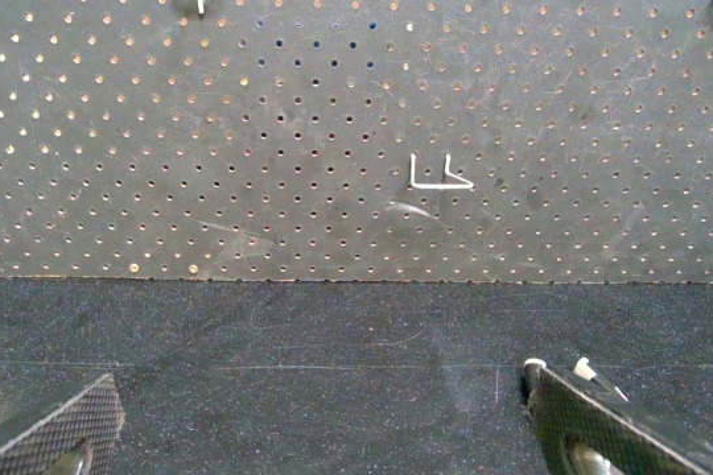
fingertips—the hook seen at (464, 185) distance? 0.29 metres
How far forward, along the gripper's axis, is the pegboard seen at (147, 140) from the tips of the jaws? 0.25 metres
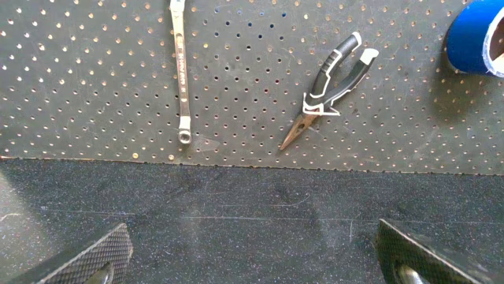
fingertips—the pegboard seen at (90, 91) distance? 0.33 metres
How far forward, along the gripper's axis, is the pliers from the tips of the jaws? 0.25 metres
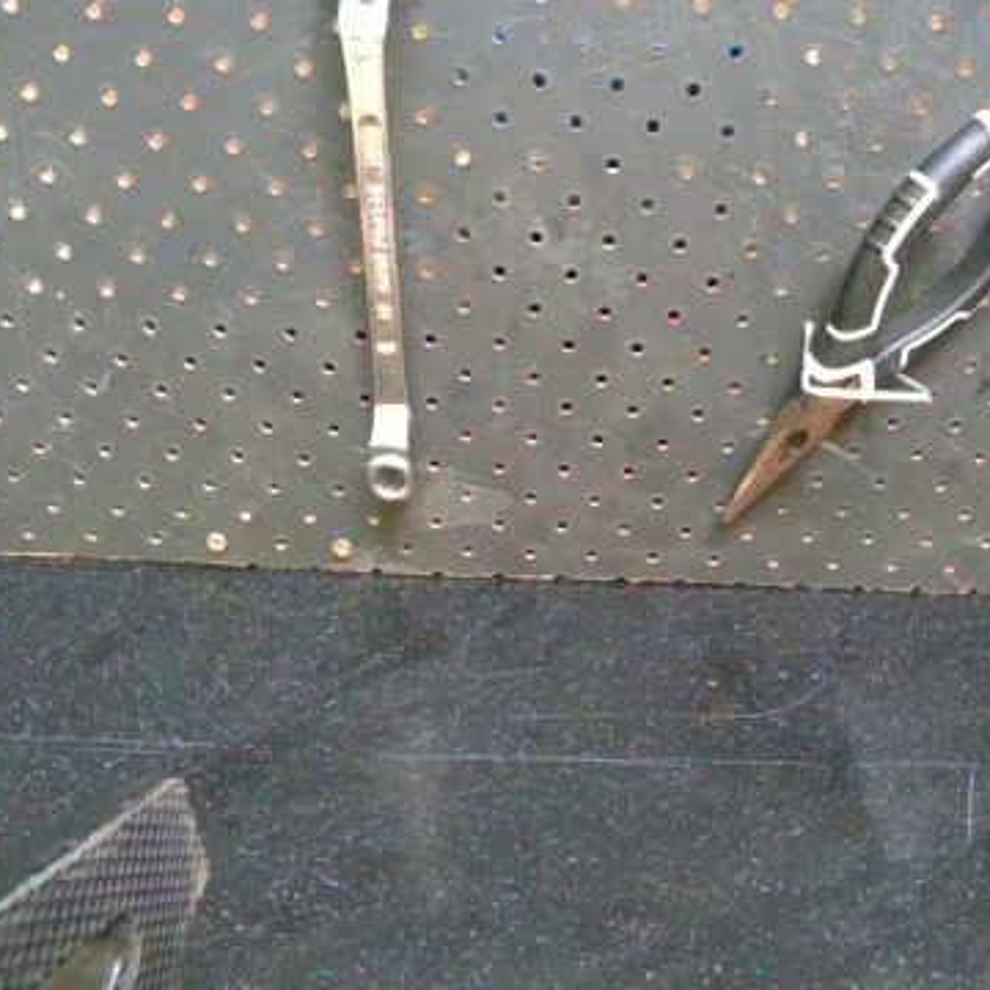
fingertips—the pliers distance? 0.27 metres
How far forward, along the gripper's axis, is the pegboard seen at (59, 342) from the tips of the jaws? 0.25 metres
